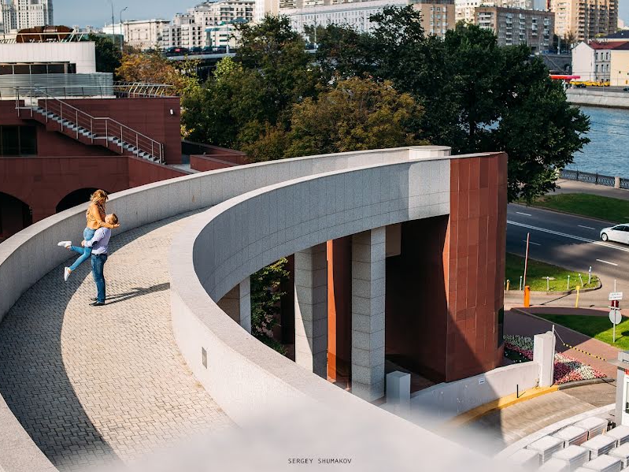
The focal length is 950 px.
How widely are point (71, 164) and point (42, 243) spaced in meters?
21.0

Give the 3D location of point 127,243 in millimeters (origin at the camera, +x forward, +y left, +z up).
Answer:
(21805, 4271, -162)

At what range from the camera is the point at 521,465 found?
2277 centimetres

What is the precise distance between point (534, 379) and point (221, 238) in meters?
17.7

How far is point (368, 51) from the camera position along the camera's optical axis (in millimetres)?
54359

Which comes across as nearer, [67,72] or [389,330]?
[389,330]

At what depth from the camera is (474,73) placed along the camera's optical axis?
54.7 meters

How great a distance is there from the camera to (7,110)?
44.3 metres

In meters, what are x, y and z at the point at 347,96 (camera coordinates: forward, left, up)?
(45.18, -1.57, 6.62)

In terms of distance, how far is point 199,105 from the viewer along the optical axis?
54.3 m

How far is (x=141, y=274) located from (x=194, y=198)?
7.63m

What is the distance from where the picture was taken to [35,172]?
38.9 m

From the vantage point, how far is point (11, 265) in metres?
16.6

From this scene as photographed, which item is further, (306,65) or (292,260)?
(306,65)

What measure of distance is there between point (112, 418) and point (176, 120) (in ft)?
113

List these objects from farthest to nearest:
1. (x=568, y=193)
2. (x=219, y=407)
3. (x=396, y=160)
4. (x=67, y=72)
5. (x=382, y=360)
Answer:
(x=568, y=193), (x=67, y=72), (x=396, y=160), (x=382, y=360), (x=219, y=407)

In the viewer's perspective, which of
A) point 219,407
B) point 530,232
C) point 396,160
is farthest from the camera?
point 530,232

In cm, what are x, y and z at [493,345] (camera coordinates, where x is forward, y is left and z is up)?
(3256, -612, -375)

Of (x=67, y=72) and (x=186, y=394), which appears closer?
(x=186, y=394)

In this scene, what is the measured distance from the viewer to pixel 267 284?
104ft

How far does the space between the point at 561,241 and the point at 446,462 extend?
53.3m

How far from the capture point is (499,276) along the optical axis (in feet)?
107

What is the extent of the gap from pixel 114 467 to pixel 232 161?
32.8m
